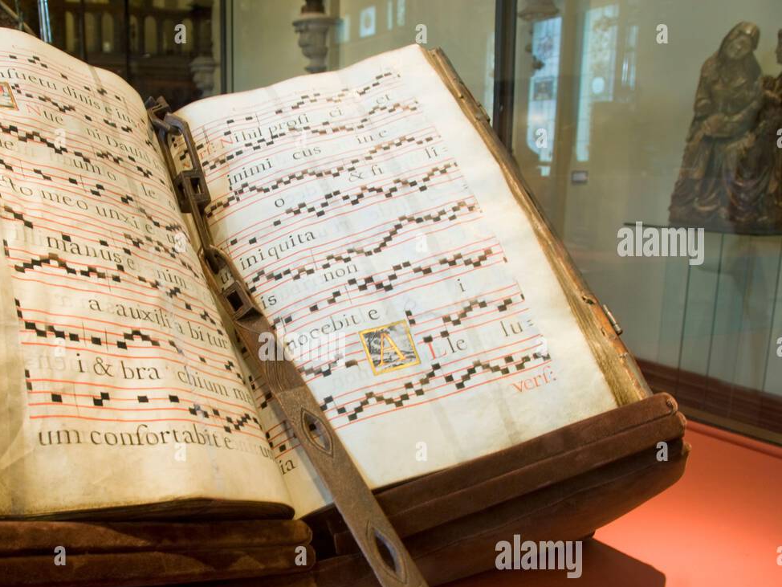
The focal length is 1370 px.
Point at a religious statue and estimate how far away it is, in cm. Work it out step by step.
Location: (719, 131)
Edge pixels: (697, 225), (747, 22)
Size in pixels = sqrt((747 - 697)^2 + (225 - 22)^2) = 209 px
Physical size ≈ 47.3 cm
Depth = focal length * physical size / size in pixels = 1370 * 47.3 / 209 = 310.1 cm
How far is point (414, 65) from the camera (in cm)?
209.3
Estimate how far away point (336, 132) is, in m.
2.014
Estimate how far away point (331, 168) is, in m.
1.949
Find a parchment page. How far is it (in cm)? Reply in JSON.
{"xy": [79, 289], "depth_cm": 157.7}
